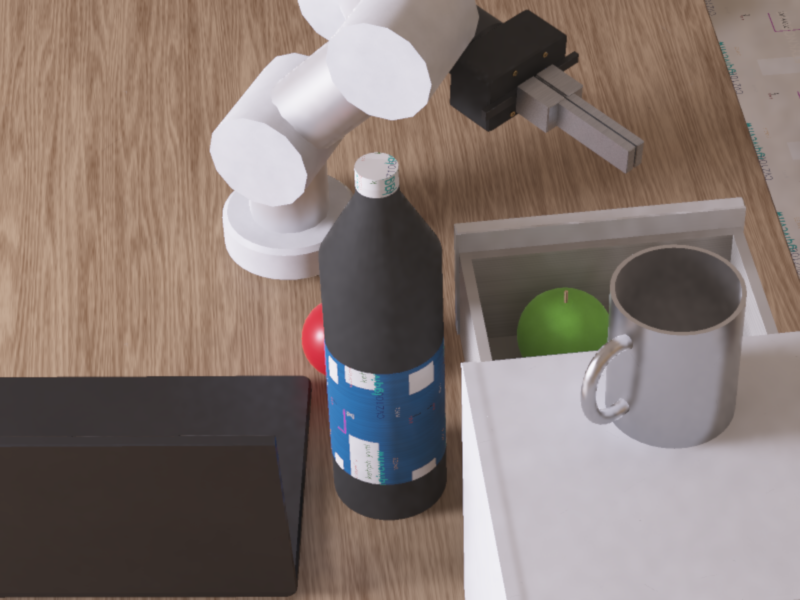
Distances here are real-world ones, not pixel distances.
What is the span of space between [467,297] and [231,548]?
24.6cm

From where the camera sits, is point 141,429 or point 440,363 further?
point 141,429

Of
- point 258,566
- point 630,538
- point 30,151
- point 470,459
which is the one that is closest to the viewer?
point 630,538

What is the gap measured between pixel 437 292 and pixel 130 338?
0.38 meters

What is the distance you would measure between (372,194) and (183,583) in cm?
33.1

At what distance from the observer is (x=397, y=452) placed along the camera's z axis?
5.451 ft

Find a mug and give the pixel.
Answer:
(669, 367)

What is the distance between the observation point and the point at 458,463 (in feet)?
5.75

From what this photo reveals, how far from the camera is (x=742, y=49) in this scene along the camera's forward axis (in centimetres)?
317.8

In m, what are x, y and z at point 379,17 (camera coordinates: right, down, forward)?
(-0.016, -0.215, 1.707)

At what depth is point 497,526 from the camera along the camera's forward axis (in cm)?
138.5

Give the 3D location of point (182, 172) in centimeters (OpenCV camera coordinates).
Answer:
(-19.7, -11.6, 203.2)

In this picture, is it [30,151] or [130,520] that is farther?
[30,151]

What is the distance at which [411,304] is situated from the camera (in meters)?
1.57

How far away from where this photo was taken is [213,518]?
5.126 ft

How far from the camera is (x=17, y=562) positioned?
5.309ft

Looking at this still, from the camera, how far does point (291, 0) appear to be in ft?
7.32

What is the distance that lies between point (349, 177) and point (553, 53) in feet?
0.95
